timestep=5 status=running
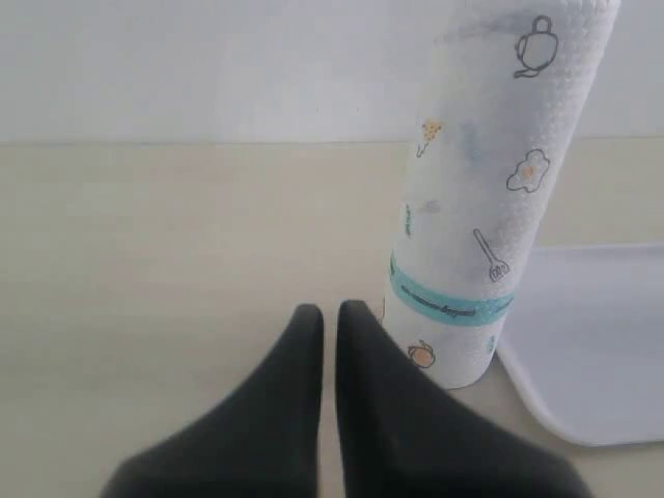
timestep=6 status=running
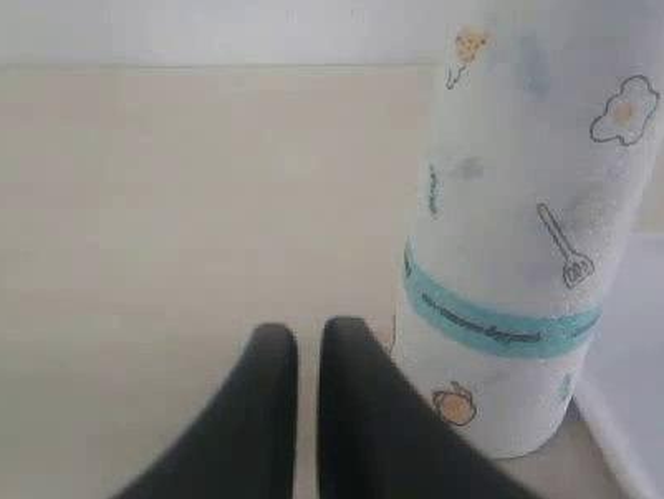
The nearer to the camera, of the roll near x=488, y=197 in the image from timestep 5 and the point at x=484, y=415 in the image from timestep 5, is the roll near x=488, y=197 in the image from timestep 5.
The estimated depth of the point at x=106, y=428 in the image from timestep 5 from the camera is 31.1 centimeters.
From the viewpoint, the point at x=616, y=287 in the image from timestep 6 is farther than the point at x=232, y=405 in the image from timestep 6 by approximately 36.0 centimeters.
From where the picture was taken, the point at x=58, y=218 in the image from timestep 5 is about 50.7 centimeters away.
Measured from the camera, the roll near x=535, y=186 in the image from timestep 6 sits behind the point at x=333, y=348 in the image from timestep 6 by 16.4 centimeters.
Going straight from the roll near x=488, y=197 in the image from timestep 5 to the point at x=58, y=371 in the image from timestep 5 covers 29.8 centimeters.
